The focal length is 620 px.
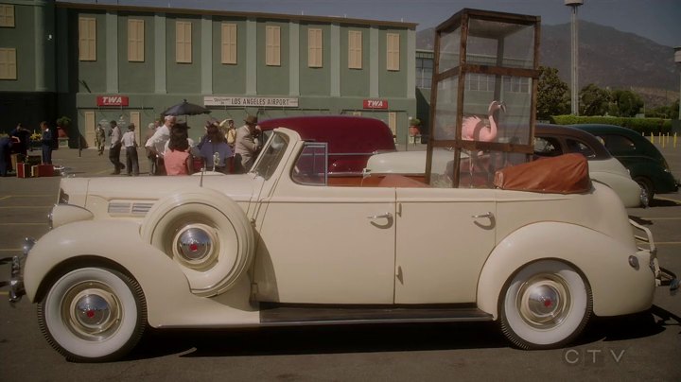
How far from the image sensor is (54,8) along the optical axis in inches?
1511

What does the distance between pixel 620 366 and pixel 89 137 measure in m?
40.6

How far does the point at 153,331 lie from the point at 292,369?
139 cm

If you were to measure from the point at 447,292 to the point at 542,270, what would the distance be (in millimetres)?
690

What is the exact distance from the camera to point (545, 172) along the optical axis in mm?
4562

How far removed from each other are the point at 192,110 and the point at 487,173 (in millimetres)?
13934

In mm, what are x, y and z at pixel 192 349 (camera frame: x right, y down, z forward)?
(-1079, 1155, 4527)

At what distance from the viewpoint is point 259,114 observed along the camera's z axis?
42.6 m

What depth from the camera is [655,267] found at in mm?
4703

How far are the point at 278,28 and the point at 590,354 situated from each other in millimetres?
39086

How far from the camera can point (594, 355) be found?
4402mm

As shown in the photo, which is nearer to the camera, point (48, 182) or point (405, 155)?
point (405, 155)

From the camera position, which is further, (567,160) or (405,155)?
(405,155)

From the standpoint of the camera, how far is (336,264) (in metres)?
4.35

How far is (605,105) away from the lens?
7431 centimetres

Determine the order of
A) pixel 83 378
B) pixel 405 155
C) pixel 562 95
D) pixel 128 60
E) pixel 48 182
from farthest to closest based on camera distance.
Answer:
pixel 562 95, pixel 128 60, pixel 48 182, pixel 405 155, pixel 83 378

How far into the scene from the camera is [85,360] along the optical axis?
13.6ft

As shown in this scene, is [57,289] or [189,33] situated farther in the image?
[189,33]

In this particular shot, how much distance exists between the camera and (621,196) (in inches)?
423

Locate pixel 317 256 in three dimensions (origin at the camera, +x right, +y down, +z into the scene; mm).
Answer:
(-162, 459, 4336)

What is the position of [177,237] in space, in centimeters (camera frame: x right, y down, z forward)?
(-110, 32, 419)

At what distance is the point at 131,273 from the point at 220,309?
2.07 ft

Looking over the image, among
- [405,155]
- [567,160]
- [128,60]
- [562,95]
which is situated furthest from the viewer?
[562,95]
